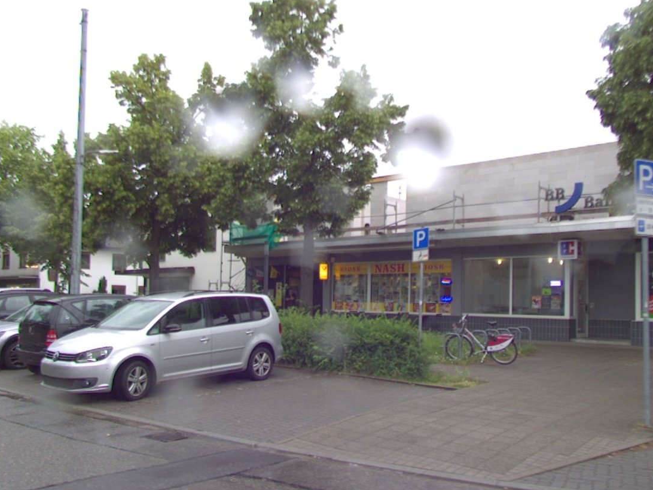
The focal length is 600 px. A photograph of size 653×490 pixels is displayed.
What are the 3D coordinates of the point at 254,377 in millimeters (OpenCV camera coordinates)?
(-1345, 2423, 11061)

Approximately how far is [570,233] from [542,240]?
1195 mm

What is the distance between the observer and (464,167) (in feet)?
72.9

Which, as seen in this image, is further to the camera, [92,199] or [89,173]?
[92,199]

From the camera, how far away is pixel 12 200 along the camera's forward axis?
31.8m

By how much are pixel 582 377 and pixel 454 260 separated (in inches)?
437

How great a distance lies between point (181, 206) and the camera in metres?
25.6

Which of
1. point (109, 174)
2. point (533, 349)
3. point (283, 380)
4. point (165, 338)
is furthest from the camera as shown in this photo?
point (109, 174)

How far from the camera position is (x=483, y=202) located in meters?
21.6

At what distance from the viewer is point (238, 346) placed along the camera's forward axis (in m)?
10.5

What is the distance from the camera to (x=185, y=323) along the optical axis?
10.9 m

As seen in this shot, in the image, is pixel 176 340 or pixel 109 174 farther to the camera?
pixel 109 174

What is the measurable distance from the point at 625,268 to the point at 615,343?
2870 millimetres

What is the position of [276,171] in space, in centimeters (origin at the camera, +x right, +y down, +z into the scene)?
(-171, -245, 2079)

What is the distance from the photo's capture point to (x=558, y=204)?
1985 cm

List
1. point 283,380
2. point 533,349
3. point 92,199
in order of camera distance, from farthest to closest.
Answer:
point 92,199, point 533,349, point 283,380

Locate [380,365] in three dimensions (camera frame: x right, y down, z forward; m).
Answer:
(1.04, 2.26, 11.43)

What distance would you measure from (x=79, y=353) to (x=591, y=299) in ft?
57.7

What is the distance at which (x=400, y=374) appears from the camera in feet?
36.6

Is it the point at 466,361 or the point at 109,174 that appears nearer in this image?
the point at 466,361

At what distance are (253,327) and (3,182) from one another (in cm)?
3181

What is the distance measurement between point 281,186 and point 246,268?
1476cm

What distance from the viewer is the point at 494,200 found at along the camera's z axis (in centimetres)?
2134
